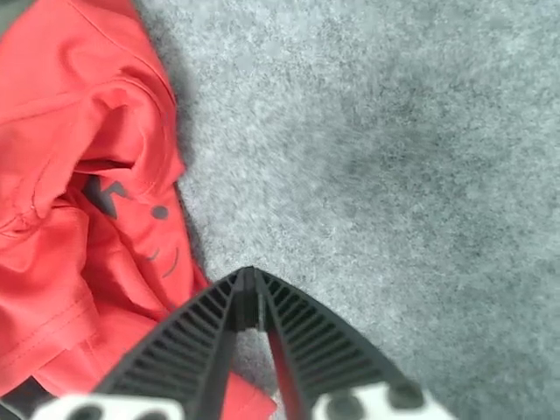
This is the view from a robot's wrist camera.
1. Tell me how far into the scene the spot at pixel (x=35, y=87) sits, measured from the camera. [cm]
21 cm
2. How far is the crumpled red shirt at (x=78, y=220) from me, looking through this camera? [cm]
20 cm
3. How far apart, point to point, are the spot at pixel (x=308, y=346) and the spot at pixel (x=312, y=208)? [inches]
6 in
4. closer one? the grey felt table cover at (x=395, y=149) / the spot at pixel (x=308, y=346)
The spot at pixel (x=308, y=346)
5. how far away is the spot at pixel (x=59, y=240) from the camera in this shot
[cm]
20 cm
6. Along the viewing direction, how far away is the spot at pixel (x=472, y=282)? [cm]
21 cm
